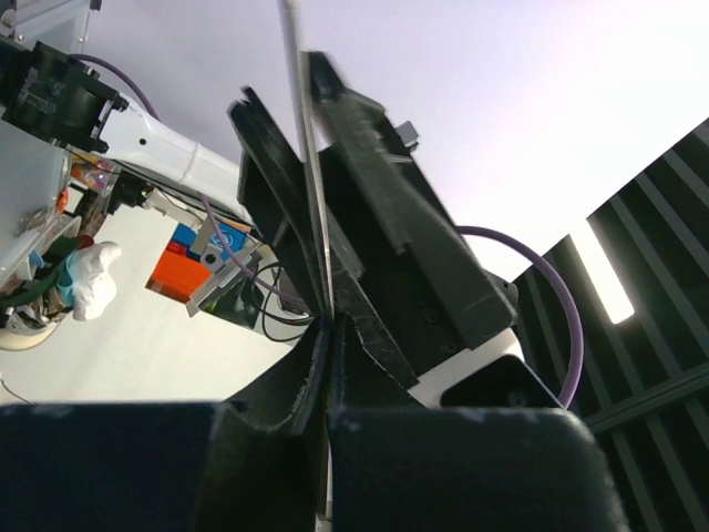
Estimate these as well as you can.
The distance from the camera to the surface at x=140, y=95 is 0.698m.
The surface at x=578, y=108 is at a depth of 0.703m.
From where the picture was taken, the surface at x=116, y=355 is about 2.478m away.
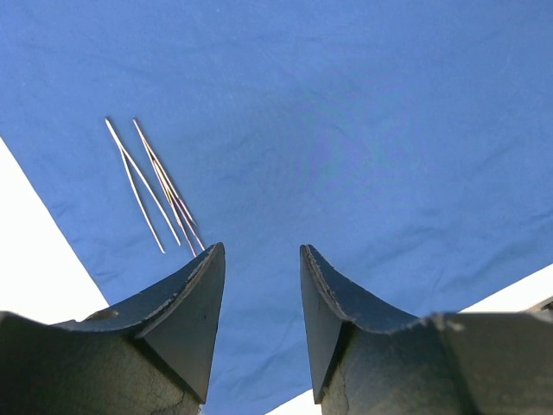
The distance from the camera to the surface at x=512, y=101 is 0.382m.
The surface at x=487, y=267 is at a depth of 0.427m.
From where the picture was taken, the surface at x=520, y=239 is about 0.427m away.
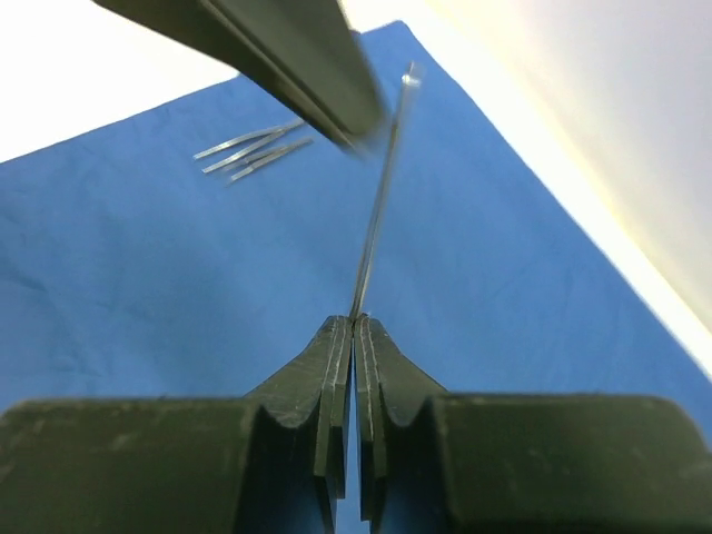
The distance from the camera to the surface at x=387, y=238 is 0.465m.
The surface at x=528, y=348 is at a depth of 0.460m.
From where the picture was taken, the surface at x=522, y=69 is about 0.603m away.
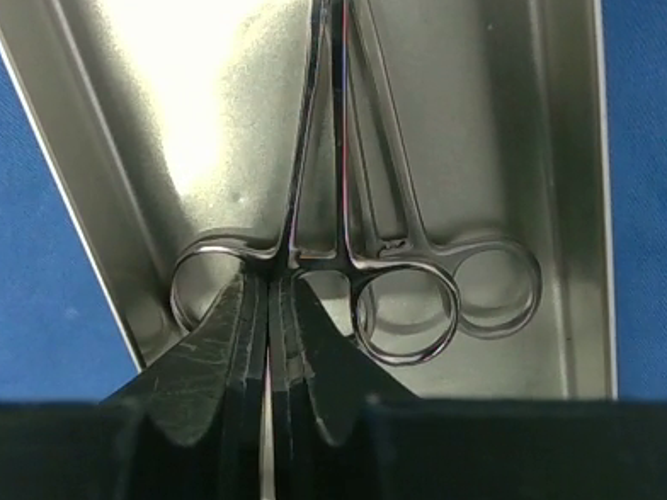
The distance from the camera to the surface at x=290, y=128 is 0.132m.
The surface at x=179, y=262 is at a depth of 0.142m.
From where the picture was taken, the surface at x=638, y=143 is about 0.137m away.
